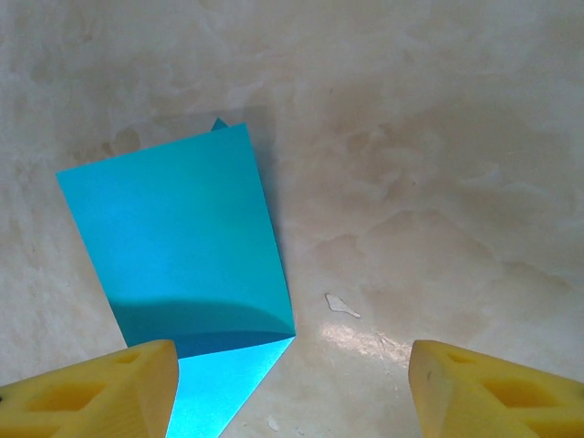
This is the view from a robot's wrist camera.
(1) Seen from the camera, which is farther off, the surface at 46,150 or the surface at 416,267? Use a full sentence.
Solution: Seen from the camera, of the surface at 46,150 and the surface at 416,267 the further one is the surface at 46,150.
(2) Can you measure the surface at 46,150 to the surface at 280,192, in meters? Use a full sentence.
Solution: In the real scene, the surface at 46,150 and the surface at 280,192 are separated by 0.217 m, point to point.
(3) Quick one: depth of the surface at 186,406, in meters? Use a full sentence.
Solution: Relative to the camera, the surface at 186,406 sits at a depth of 0.189 m.
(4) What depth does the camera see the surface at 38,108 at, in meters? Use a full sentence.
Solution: From the lens, the surface at 38,108 is about 0.269 m away.
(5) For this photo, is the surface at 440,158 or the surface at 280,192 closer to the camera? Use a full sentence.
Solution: Of the surface at 440,158 and the surface at 280,192, nearest the camera position is the surface at 440,158.
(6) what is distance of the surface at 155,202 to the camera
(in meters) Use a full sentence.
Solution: Measured from the camera, the surface at 155,202 is 0.155 m away.
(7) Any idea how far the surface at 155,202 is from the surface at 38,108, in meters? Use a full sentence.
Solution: The surface at 38,108 lies at a distance from the surface at 155,202 of about 0.191 m.
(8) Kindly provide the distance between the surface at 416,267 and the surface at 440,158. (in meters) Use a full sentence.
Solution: distance from the surface at 416,267 to the surface at 440,158 is roughly 0.040 m
